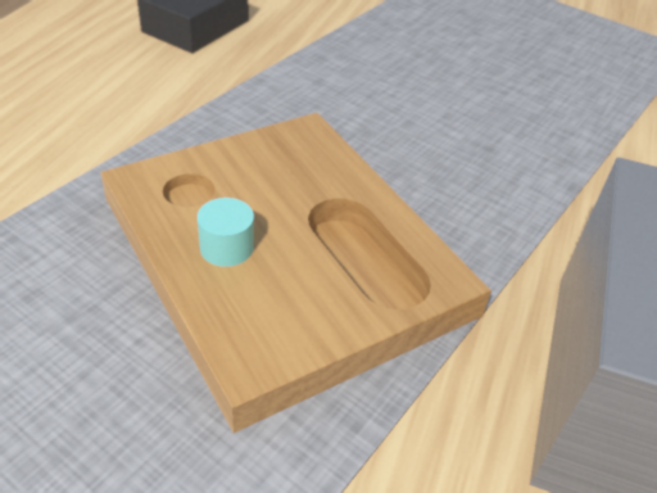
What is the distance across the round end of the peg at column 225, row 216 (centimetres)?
Roughly 2.3 centimeters
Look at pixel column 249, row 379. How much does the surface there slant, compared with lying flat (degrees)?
Roughly 0°
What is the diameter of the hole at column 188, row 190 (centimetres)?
Roughly 2.4 centimeters
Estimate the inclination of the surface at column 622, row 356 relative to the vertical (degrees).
Roughly 90°
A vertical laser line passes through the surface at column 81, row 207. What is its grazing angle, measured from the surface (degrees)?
Roughly 90°
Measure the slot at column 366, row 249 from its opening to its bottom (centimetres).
Roughly 1.4 centimeters
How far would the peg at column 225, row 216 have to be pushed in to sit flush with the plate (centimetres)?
Roughly 1.8 centimeters
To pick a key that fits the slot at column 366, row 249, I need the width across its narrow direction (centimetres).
Roughly 3.1 centimeters
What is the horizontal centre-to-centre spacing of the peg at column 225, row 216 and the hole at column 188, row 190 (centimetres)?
Roughly 4.3 centimeters
